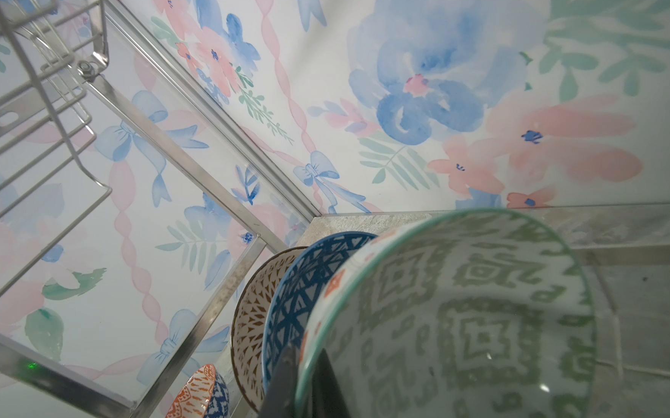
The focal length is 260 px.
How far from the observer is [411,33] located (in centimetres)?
21.9

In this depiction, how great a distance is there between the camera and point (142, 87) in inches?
17.91

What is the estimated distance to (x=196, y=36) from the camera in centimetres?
38.0

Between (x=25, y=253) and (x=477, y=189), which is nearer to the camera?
(x=477, y=189)

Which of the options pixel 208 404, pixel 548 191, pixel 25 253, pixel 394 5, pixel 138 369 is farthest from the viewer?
pixel 138 369

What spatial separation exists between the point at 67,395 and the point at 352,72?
33.5cm

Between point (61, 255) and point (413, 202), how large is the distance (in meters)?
0.573

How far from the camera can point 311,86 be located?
32.5cm

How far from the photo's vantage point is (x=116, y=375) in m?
0.410

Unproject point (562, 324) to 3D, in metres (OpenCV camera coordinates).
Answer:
(0.098, 0.047, 0.123)

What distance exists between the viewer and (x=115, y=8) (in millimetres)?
415

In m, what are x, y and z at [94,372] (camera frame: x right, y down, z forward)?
(-0.424, 0.270, 0.391)

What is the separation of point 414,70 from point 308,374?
24.5 cm

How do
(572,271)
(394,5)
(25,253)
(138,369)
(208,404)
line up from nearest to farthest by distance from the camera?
1. (572,271)
2. (394,5)
3. (208,404)
4. (25,253)
5. (138,369)

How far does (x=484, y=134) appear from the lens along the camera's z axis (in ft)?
0.810

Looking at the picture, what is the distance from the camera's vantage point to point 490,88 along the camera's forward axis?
8.58 inches

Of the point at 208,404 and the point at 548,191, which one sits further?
the point at 208,404

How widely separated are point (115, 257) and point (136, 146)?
0.198 meters

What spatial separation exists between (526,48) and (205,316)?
0.295 meters

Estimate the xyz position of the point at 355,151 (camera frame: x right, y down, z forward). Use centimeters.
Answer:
(2.5, -7.6, 37.0)

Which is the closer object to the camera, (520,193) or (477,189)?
(520,193)

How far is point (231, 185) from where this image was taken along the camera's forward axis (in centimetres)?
53.9

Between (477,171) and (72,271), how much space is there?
2.011 ft
